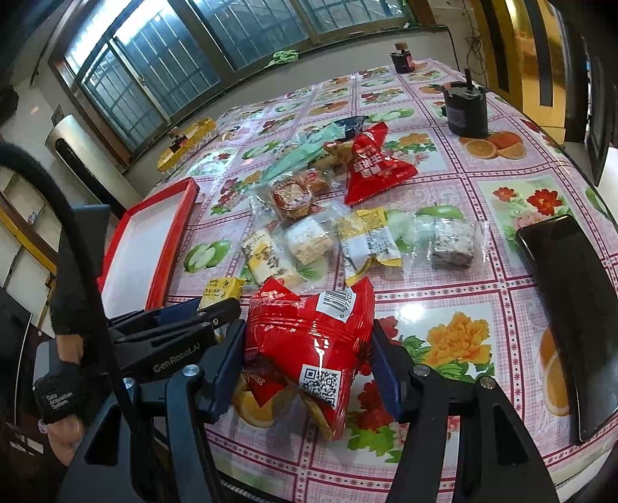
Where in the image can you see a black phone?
[572, 294]

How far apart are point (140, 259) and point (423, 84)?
64.9cm

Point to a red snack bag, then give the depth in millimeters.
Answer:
(313, 348), 91 millimeters

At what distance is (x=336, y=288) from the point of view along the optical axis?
7.08 inches

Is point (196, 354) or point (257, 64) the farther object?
point (257, 64)

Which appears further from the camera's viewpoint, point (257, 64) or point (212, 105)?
point (212, 105)

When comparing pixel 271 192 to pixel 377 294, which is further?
pixel 271 192

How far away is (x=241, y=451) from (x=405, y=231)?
21.0 cm

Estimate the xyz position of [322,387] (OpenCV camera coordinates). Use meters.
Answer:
(0.006, 0.049, 0.085)

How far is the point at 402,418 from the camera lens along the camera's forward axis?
0.198ft

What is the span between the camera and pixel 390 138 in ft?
0.892

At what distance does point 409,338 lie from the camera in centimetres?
13.4

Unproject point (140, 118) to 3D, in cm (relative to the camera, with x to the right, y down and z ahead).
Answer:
(-148.5, -129.0, 145.1)

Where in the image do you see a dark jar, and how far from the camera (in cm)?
(466, 112), 19.1 cm

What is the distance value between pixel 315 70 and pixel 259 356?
1467 mm

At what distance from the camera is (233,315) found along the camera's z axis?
0.624 feet

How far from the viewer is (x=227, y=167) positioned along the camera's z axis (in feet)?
1.394

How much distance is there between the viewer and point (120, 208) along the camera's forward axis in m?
1.522

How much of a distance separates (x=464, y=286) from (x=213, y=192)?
39.4 cm

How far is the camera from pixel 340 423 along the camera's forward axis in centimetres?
8.4
